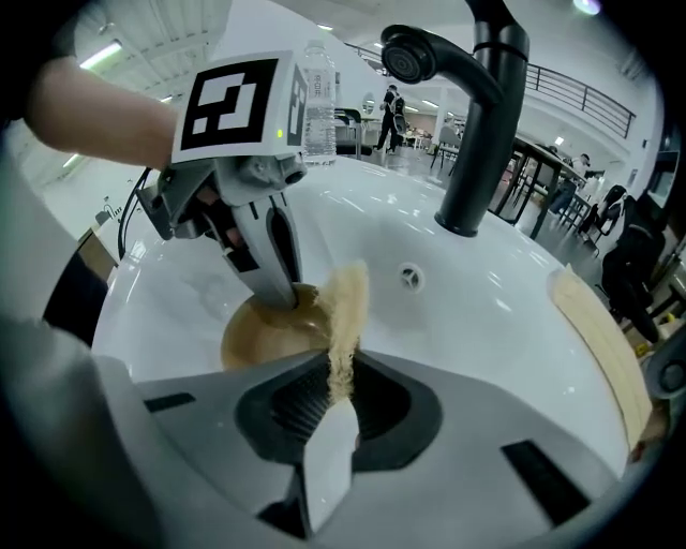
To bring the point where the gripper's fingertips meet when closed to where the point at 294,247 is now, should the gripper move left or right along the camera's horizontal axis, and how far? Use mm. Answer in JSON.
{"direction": "left", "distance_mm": 45}

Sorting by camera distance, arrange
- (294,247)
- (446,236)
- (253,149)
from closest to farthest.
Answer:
(253,149) < (446,236) < (294,247)

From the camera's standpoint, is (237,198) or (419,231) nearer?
(237,198)

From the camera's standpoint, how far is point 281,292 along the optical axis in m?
0.139

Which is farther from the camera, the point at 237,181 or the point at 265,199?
the point at 265,199

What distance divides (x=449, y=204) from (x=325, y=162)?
240mm

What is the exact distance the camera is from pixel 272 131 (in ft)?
0.277

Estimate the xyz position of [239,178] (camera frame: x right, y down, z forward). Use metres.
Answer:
(-0.072, -0.063, 0.091)

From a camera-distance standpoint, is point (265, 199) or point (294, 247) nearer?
point (265, 199)

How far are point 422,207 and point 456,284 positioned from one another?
0.092 meters

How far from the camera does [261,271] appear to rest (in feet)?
0.398

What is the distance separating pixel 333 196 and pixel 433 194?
0.121 meters

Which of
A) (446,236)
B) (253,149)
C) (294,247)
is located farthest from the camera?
(294,247)

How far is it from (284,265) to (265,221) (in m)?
0.044

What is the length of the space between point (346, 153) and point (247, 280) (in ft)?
3.366

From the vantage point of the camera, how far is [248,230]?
105 millimetres

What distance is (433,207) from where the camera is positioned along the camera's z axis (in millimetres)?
151

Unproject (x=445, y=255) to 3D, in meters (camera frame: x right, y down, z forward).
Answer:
(0.080, -0.011, 0.115)

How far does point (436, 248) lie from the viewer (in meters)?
0.120

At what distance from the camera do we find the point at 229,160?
0.085 metres

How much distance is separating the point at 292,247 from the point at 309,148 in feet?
0.697

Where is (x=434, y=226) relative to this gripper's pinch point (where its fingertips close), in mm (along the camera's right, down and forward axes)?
(90, -92, 26)

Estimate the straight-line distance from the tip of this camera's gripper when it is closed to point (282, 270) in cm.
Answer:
7.8

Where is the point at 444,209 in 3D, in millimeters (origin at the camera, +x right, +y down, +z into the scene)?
(91, -54, 127)

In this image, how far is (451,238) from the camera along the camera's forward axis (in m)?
0.121

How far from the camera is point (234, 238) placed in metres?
0.106
